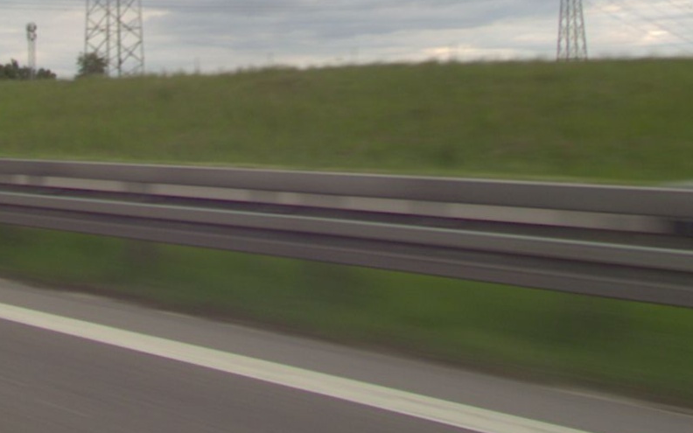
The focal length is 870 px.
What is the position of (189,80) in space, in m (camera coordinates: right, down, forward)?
(-7.72, -6.45, 42.33)

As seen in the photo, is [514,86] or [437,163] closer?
[437,163]

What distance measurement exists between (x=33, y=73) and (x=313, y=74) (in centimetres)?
2379

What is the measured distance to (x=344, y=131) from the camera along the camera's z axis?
30405 mm

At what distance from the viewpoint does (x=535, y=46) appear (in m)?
36.2

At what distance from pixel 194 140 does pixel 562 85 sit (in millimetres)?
12979

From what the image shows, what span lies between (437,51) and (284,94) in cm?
730

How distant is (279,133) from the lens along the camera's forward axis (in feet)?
103

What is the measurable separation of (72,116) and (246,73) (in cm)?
872

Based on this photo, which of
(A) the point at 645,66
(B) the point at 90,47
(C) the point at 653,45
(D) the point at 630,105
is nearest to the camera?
(D) the point at 630,105

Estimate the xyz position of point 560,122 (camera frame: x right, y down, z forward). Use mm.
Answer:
(6265, -2796, 27400)

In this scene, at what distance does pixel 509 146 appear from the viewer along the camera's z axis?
26.1 meters

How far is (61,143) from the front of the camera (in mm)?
34894

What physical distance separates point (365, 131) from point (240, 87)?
10.8m

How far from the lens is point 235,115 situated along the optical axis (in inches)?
1359

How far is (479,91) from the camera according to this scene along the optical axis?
31.8 meters

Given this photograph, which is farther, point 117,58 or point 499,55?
point 117,58

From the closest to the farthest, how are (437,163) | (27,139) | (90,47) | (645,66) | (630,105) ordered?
1. (437,163)
2. (630,105)
3. (645,66)
4. (27,139)
5. (90,47)

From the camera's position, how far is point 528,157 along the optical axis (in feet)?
82.3

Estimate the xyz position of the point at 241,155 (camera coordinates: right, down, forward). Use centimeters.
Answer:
(-353, -196, 2934)

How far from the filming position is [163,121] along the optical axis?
35643 mm

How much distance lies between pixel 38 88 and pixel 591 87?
104 feet

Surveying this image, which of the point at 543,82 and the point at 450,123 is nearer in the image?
the point at 450,123
